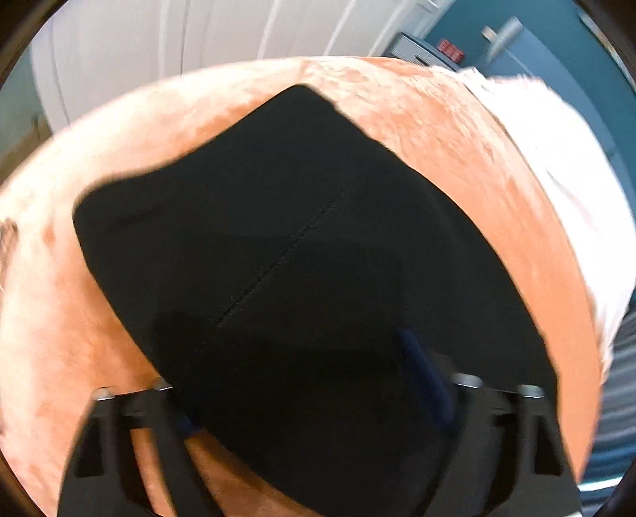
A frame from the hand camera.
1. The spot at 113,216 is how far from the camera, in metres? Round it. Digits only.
0.09
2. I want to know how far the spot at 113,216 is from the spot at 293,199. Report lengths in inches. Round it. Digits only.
4
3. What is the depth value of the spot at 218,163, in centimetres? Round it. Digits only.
13
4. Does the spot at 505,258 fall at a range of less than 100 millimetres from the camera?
nope
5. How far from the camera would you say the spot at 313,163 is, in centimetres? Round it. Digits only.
15
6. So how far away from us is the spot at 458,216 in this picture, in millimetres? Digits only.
201
